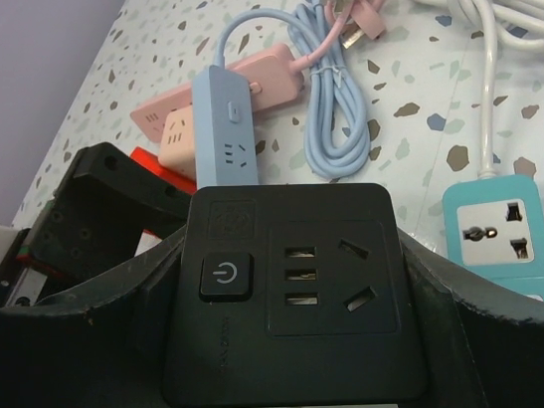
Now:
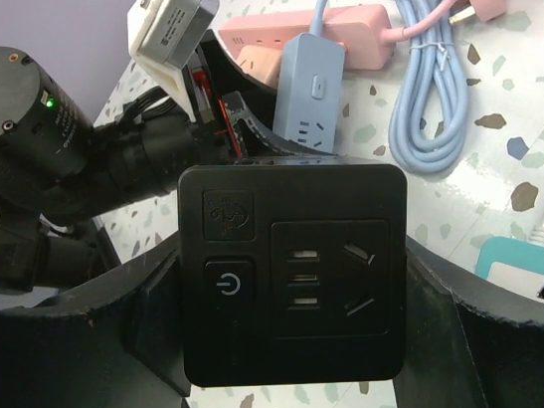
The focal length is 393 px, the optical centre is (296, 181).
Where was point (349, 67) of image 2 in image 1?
[269, 105]
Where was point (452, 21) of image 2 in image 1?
[346, 46]
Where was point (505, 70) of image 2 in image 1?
[403, 69]
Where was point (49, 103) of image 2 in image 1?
moved
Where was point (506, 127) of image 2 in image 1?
[421, 110]
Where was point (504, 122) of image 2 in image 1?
[418, 107]
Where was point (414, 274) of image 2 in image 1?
on the gripper
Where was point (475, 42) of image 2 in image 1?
[371, 57]
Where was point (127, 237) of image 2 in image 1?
hidden
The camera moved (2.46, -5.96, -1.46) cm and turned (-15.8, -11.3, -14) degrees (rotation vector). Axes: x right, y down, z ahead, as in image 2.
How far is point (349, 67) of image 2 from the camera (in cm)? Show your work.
Same point in image 1: (269, 105)
Lens distortion: small
Without the rotation = (269, 105) rotated by (15.8, 11.3, 14) degrees = (384, -13)
Disparity in y = -13 - 67 = -80 px
Pixels from centre = -13 - 181 = -194 px
Depth = (focal length * move down - pixels from centre * move ahead) / disparity = (393 * (-5.96) - (-194) * (-1.46)) / (-80) = (-2342.28 - 283.24) / (-80) = -2625.52 / (-80) = 32.8 cm
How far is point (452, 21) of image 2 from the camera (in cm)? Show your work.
Same point in image 1: (346, 46)
Lens distortion: small
Without the rotation = (346, 46) rotated by (15.8, 11.3, 14) degrees = (496, -73)
Disparity in y = -73 - 21 = -94 px
Pixels from centre = -73 - 181 = -254 px
Depth = (focal length * move down - pixels from centre * move ahead) / disparity = (393 * (-5.96) - (-254) * (-1.46)) / (-94) = (-2342.28 - 370.84) / (-94) = -2713.12 / (-94) = 28.9 cm
